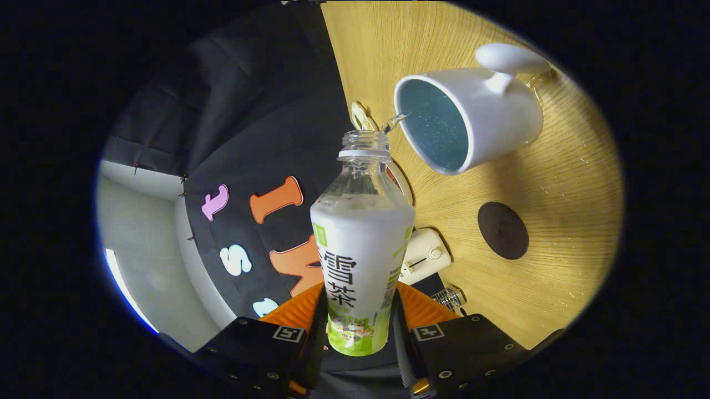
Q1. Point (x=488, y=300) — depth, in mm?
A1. 326mm

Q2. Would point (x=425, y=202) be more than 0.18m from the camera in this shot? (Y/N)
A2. Y

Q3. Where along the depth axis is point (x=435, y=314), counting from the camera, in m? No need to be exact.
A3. 0.09m

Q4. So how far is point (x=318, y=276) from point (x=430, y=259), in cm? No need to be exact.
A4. 53cm

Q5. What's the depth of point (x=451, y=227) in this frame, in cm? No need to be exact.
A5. 37cm

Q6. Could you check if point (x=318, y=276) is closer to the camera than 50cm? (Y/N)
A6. N

